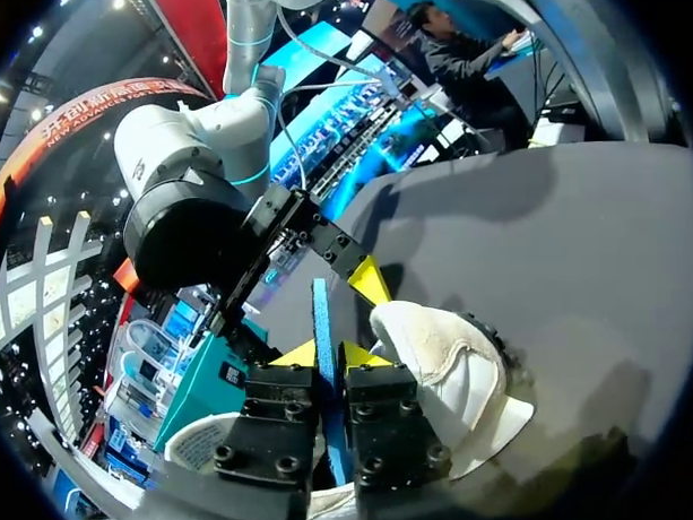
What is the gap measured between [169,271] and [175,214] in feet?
0.133

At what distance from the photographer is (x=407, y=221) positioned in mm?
418

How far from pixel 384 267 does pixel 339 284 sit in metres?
0.129

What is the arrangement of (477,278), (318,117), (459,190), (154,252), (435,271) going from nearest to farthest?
1. (154,252)
2. (477,278)
3. (435,271)
4. (459,190)
5. (318,117)

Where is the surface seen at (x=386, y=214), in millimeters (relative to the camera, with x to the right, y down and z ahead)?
(89, -102, 524)

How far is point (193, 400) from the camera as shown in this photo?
275 mm

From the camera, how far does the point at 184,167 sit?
0.161m

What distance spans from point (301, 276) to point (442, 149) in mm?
2396

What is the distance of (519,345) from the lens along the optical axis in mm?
135

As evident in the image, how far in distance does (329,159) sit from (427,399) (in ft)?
7.872

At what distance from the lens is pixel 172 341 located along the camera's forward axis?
404.9 cm

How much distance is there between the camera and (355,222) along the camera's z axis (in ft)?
2.197

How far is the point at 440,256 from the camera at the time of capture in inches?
11.18

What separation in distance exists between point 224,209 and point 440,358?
14.2cm

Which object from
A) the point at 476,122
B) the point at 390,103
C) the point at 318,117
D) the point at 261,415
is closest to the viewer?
the point at 261,415

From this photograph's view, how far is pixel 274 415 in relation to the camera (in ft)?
0.206

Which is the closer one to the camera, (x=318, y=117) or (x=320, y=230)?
(x=320, y=230)

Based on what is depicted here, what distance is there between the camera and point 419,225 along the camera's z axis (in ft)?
1.221

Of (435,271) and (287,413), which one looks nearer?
(287,413)

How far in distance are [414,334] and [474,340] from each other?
0.031 meters

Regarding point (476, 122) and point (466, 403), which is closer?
point (466, 403)

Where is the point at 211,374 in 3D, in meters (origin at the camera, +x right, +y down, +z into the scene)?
(-0.245, 0.213, 0.352)

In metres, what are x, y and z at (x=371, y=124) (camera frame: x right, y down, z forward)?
(0.267, -1.410, 2.214)
